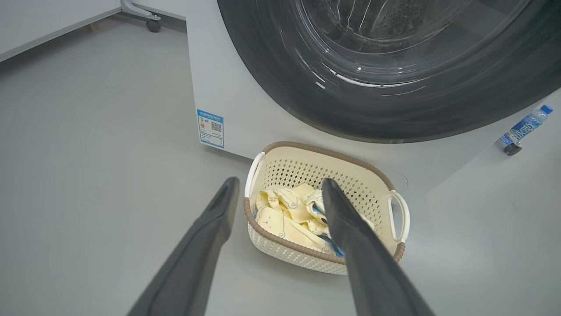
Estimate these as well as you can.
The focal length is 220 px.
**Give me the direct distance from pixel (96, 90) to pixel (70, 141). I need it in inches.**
Somewhere around 8.9 inches.

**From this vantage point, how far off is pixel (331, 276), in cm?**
Close to 44.5 centimeters.

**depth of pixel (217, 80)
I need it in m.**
About 0.420 meters from the camera.

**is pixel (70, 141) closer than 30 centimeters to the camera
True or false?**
False

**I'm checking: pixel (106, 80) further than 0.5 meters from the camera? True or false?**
True

